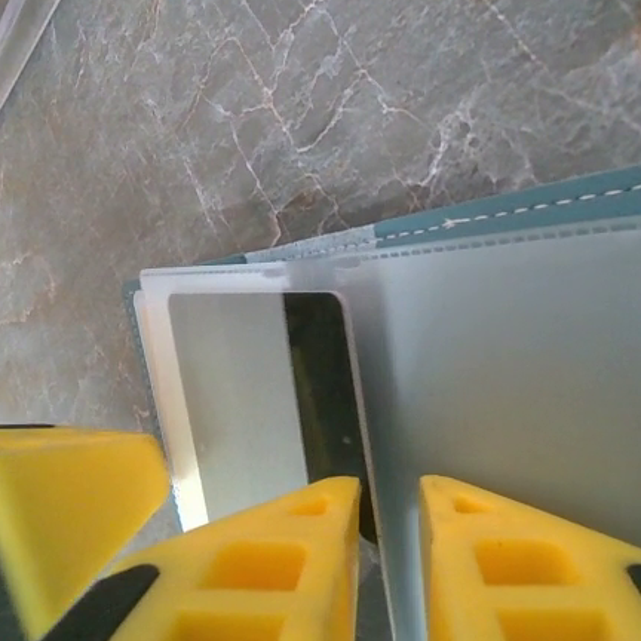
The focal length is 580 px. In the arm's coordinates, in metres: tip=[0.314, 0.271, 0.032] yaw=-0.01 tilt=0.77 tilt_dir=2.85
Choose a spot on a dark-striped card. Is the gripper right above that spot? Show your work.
Dark-striped card: at (324, 379)
Spot straight below the gripper: (400, 496)
Offset right in the picture ≈ -0.016 m
Offset up in the picture ≈ 0.017 m
Picture right, in the arm's axes = (cos(yaw), sin(yaw)) = (cos(-0.01), sin(-0.01)) = (1.000, -0.010)
Picture up, in the arm's axes = (-sin(yaw), cos(yaw)) = (0.010, 1.000)
Move = offset right · picture right + offset up · picture up = -0.016 · (1.000, -0.010) + 0.017 · (0.010, 1.000) = (-0.016, 0.017) m
Goal = tip + move = (0.314, 0.271) + (-0.016, 0.017) = (0.298, 0.288) m
Distance to move = √((-0.016)² + 0.017²) = 0.023 m
Lined up (within 0.02 m)? 0.023 ≥ 0.02, so no
